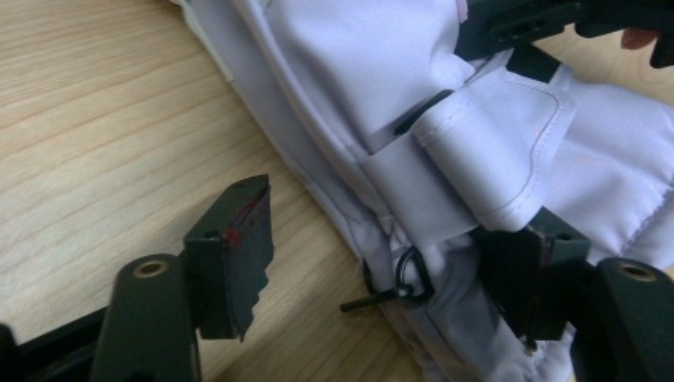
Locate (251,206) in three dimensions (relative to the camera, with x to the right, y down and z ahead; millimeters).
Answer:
(-19, 3, 78)

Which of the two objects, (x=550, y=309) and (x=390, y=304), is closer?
(x=550, y=309)

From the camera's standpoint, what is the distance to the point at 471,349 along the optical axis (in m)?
0.092

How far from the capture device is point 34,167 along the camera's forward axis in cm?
9.4

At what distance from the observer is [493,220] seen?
7.0 cm

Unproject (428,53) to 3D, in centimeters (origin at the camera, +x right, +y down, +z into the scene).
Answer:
(2.2, -3.3, 8.1)

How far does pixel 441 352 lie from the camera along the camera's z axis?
0.332ft

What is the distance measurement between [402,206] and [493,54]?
6.8 cm

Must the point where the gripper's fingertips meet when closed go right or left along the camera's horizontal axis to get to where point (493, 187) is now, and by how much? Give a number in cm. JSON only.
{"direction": "right", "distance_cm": 2.5}

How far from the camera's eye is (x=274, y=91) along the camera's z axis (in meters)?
0.106

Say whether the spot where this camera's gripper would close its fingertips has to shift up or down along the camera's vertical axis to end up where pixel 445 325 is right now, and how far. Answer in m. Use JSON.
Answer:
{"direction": "down", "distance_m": 0.031}

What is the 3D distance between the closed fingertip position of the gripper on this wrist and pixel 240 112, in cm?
5.6

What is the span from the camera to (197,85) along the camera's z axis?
0.393ft

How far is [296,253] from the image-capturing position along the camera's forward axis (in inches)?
4.24

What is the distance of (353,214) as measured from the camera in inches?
4.34

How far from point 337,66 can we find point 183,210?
2.43 inches

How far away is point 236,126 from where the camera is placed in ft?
0.388

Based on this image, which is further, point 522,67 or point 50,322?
point 522,67

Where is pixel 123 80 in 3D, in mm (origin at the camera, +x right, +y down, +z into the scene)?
(-70, -36, 112)

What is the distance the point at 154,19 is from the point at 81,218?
0.077m

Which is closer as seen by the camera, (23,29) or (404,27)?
(404,27)

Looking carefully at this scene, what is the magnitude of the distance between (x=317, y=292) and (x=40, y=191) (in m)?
0.081

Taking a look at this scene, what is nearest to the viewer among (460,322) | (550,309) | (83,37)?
(550,309)

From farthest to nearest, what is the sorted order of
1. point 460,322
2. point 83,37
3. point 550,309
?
point 83,37 > point 460,322 > point 550,309

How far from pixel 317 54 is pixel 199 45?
0.070m

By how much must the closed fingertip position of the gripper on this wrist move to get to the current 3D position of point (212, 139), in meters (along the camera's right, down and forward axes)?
(-0.051, -0.025, 0.000)

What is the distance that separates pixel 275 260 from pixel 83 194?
5.7cm
